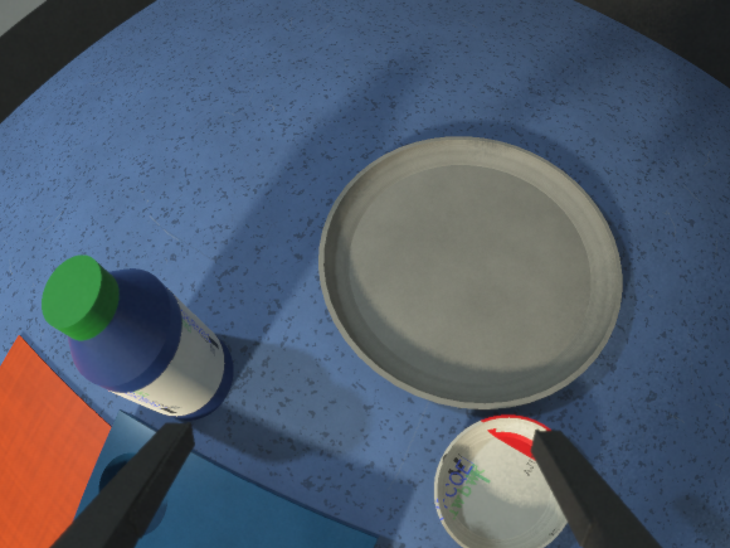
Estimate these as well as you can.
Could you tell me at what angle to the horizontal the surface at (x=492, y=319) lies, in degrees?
about 0°
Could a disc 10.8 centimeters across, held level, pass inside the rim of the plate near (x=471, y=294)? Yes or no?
yes
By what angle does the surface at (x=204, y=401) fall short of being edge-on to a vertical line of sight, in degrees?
about 0°
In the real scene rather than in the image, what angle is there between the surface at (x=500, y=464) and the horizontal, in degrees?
about 0°
